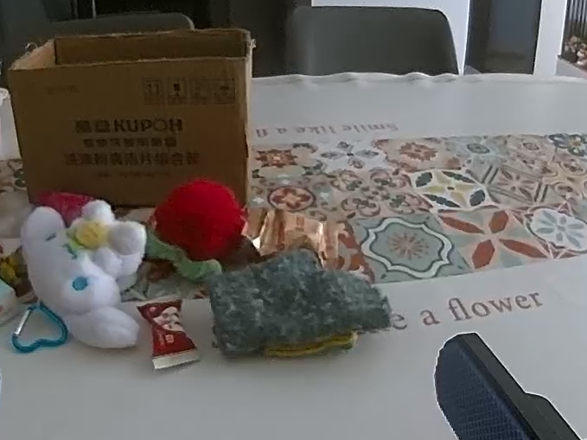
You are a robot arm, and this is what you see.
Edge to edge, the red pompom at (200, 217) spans 6.8 cm.
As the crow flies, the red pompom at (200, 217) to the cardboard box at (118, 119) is 13.7 cm.
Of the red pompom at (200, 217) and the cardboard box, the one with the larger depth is the cardboard box.
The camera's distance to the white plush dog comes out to 37.4 cm.
